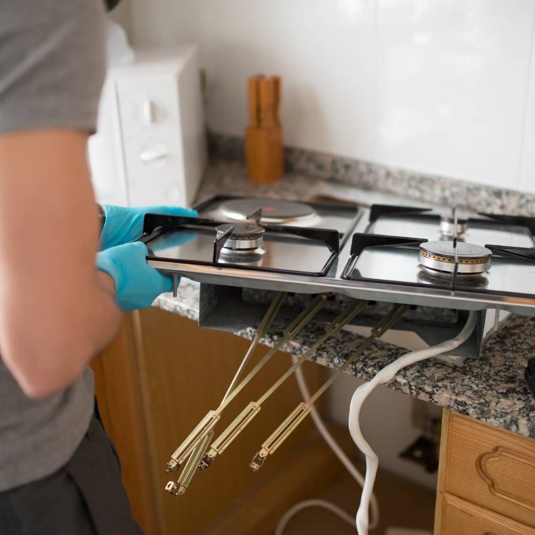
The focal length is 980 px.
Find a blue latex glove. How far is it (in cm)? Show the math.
Position in the image: (131, 222)
Endpoints: (101, 232), (195, 211)
Span in the image = √((195 - 101)² + (232 - 211)²) = 96 px
Real span ≈ 18.2 cm
Depth = focal length · real span / span in the image = 980 · 18.2 / 96 = 185.8 cm
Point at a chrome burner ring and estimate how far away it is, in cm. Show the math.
Position in the image: (448, 257)
Endpoints: (419, 253), (490, 260)
Span in the image = √((490 - 419)² + (260 - 253)²) = 71 px
Real span ≈ 11.5 cm
Depth = focal length · real span / span in the image = 980 · 11.5 / 71 = 158.7 cm
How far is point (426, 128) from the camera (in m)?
2.244
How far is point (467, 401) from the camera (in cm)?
150.0
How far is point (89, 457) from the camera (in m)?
1.513
